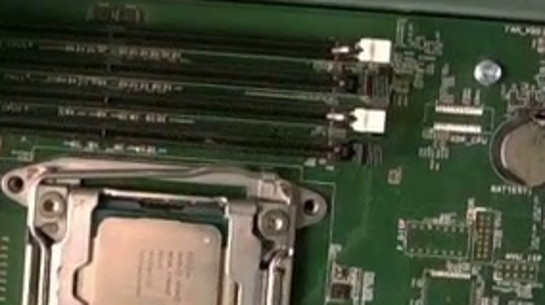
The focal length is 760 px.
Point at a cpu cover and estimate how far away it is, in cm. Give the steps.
Position in the image: (160, 190)
Edges: (22, 274), (290, 289)
Apparent span = sqrt((290 - 22)**2 + (289 - 274)**2) = 268 px
Real span ~ 8.5 cm
Depth = focal length * real span / apparent span = 760 * 8.5 / 268 = 24.1 cm
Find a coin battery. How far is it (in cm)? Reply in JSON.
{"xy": [530, 144], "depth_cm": 23.2}
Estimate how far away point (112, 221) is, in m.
0.235
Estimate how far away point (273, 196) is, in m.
0.238
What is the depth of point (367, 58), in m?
0.222
